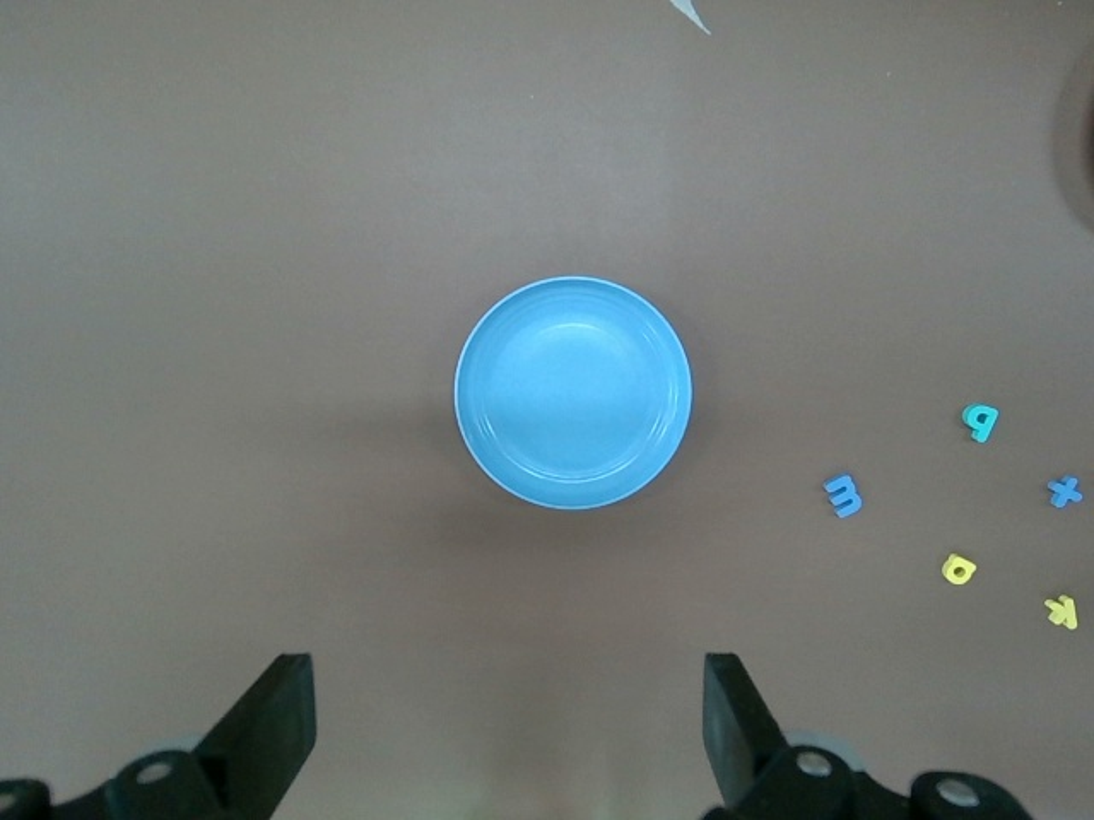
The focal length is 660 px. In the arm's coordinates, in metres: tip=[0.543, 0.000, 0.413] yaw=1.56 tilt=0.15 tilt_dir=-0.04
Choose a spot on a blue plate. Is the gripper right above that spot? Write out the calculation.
Blue plate: at (571, 371)
Going straight down, the gripper lands at: (541, 375)
Offset right in the picture ≈ 0.025 m
Offset up in the picture ≈ 0.002 m
Picture right, in the arm's axes = (cos(yaw), sin(yaw)) = (cos(1.56), sin(1.56)) = (0.011, 1.000)
Picture up, in the arm's axes = (-sin(yaw), cos(yaw)) = (-1.000, 0.011)
Move = offset right × picture right + offset up × picture up = 0.025 × (0.011, 1.000) + 0.002 × (-1.000, 0.011) = (-0.002, 0.025) m
New position = tip + move = (0.543, 0.000) + (-0.002, 0.025) = (0.541, 0.025) m
Distance to move = √((-0.002)² + 0.025²) = 0.025 m
Lined up (within 0.02 m)? 0.025 ≥ 0.02, so no
